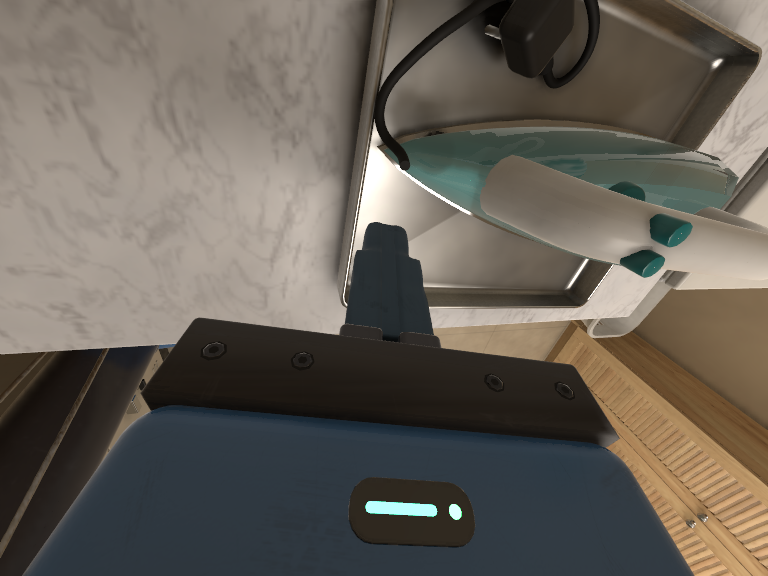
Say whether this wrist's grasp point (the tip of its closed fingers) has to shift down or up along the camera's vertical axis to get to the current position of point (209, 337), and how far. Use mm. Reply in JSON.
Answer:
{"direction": "down", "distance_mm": 32}

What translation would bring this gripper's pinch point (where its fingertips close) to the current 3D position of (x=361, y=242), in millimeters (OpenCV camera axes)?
(-19, -18, 97)

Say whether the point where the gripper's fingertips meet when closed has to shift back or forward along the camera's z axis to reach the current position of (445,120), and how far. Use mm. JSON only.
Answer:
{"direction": "forward", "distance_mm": 58}

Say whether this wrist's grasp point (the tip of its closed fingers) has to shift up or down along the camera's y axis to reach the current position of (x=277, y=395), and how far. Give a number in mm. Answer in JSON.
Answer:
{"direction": "down", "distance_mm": 42}

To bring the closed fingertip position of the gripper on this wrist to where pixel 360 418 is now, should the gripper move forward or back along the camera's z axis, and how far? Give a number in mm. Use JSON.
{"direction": "back", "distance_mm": 97}

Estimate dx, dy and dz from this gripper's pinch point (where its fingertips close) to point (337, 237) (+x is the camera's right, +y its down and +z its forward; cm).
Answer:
(-3.9, -2.2, 9.3)

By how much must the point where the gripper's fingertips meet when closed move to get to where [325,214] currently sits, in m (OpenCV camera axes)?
(-0.046, -0.038, 0.079)

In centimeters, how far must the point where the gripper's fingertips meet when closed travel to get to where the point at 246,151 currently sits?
12.2

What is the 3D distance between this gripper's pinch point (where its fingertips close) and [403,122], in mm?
110

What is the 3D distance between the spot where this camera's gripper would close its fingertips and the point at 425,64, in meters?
0.132

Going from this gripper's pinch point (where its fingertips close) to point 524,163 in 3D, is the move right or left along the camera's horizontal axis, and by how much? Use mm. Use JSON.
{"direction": "right", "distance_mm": 80}

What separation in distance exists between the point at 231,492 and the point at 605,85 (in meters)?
0.330

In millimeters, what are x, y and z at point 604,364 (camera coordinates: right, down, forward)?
(1327, 460, 1728)

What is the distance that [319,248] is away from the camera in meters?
0.246

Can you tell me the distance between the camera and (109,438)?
56.3 cm

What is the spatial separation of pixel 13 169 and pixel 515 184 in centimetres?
28.8

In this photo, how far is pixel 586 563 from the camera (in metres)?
0.042

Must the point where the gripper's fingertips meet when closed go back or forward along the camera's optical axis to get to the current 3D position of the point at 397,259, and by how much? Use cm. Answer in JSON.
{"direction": "back", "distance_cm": 3.5}

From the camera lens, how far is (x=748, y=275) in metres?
0.169

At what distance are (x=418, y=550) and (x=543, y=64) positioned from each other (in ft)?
0.788
